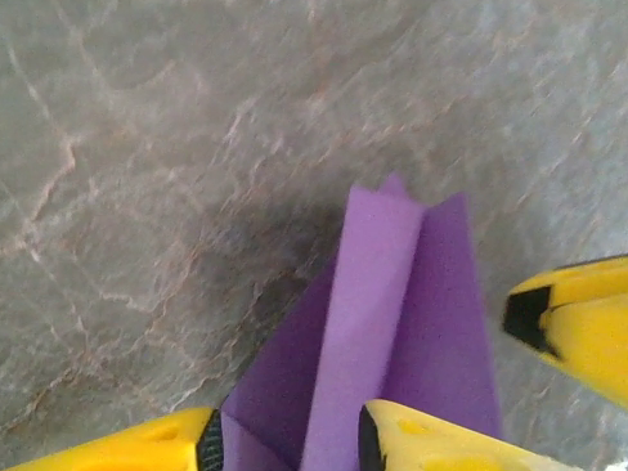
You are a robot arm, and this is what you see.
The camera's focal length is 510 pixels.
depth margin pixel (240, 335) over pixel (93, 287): 25 mm.
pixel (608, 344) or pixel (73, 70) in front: Pixel (73, 70).
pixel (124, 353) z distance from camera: 113 mm.
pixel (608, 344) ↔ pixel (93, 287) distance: 128 mm.
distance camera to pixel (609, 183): 305 mm.
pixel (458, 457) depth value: 71 mm.
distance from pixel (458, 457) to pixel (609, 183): 286 mm.
